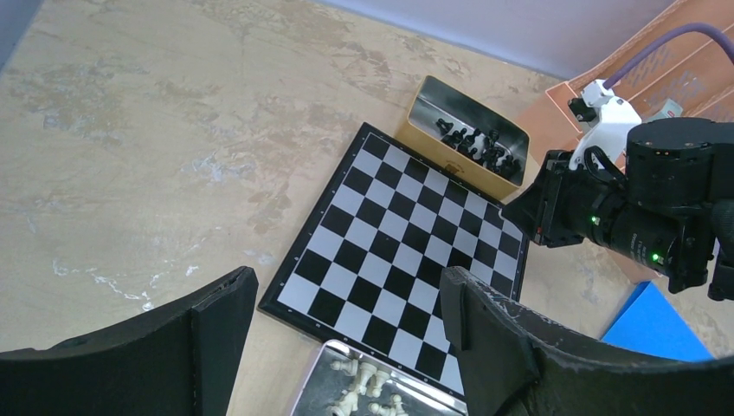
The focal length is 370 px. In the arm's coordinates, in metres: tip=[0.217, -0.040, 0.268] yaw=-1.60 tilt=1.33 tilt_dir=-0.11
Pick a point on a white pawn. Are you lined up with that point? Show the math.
White pawn: at (347, 366)
Spot straight below the gripper: (275, 354)
Offset right in the image ≈ 0.071 m
Offset up in the image ≈ -0.009 m
Image right, in the arm's axes = (cos(yaw), sin(yaw)) = (cos(-1.60), sin(-1.60)) = (-0.029, -1.000)
Image up, in the arm's axes = (-sin(yaw), cos(yaw)) = (1.000, -0.029)
Move = offset right × image right + offset up × image up = 0.071 × (-0.029, -1.000) + (-0.009) × (1.000, -0.029) = (-0.011, -0.071) m
Target = tip + move = (0.217, -0.040) + (-0.011, -0.071) = (0.206, -0.111) m
Length of the move = √((-0.011)² + (-0.071)²) = 0.072 m
Lined up (within 0.02 m)? 0.072 ≥ 0.02, so no
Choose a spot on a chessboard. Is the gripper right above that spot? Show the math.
Chessboard: at (401, 223)
Spot straight below the gripper: (275, 354)
Offset right in the image ≈ 0.131 m
Offset up in the image ≈ 0.156 m
Image right, in the arm's axes = (cos(yaw), sin(yaw)) = (cos(-1.60), sin(-1.60)) = (-0.029, -1.000)
Image up, in the arm's axes = (-sin(yaw), cos(yaw)) = (1.000, -0.029)
Move = offset right × image right + offset up × image up = 0.131 × (-0.029, -1.000) + 0.156 × (1.000, -0.029) = (0.152, -0.136) m
Target = tip + move = (0.217, -0.040) + (0.152, -0.136) = (0.369, -0.176) m
Length of the move = √(0.152² + (-0.136)²) = 0.204 m
Lined up (within 0.02 m)? 0.204 ≥ 0.02, so no
